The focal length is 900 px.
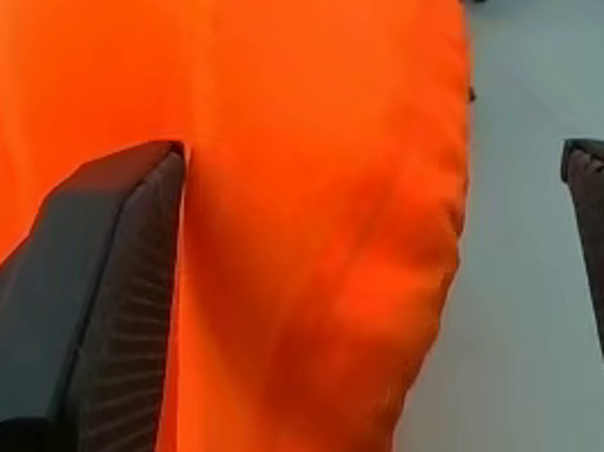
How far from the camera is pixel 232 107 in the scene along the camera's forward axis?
0.106 meters

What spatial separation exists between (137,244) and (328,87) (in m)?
0.040

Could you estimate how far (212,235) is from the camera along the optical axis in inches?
4.02

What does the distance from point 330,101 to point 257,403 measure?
3.7 cm

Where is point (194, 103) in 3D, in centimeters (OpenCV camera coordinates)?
(-1.3, -1.5, 10.7)

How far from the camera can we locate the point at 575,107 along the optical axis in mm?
203

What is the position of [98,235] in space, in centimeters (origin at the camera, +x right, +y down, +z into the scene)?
(-1.7, 0.1, 7.4)

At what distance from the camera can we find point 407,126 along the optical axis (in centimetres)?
11.2

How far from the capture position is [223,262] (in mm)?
102

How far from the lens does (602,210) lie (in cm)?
9.6

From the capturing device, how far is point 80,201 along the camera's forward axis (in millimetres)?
78

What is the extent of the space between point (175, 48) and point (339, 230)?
0.031 meters

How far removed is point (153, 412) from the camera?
8.3 cm

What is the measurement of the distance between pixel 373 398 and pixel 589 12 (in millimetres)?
153

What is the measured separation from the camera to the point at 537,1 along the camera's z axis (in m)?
0.219

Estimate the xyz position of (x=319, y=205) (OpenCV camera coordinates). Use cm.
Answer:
(0.2, -0.3, 10.3)
